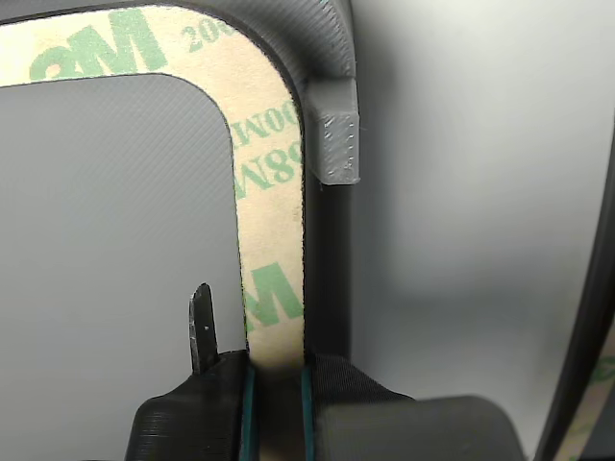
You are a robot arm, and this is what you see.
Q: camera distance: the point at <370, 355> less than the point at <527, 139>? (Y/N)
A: N.
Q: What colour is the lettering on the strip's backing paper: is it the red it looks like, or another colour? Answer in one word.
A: Green
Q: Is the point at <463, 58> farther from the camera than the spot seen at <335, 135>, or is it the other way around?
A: point at <463, 58>
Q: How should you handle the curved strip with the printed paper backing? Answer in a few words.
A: Grip gently, without creasing the backing
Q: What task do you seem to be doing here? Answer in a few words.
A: Handling an adhesive-backed strip
